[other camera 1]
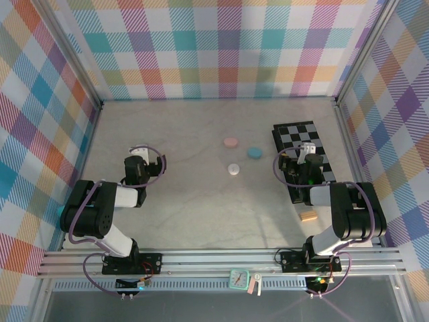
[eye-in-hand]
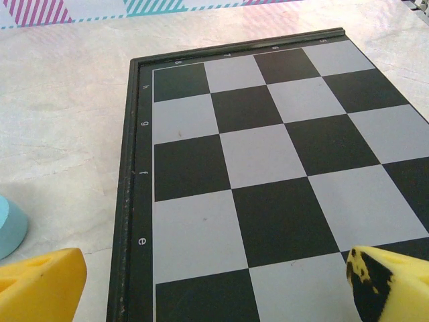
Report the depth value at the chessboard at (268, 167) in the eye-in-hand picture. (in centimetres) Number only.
14.1
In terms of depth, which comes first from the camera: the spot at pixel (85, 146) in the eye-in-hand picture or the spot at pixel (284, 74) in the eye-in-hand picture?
spot at pixel (284, 74) in the eye-in-hand picture
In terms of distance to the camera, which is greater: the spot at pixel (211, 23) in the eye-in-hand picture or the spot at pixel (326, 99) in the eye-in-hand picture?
spot at pixel (211, 23) in the eye-in-hand picture
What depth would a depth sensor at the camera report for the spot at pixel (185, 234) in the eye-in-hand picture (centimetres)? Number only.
12.2
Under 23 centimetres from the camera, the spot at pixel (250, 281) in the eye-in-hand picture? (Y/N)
Y
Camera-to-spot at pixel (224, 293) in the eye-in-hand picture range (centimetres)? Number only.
10.6
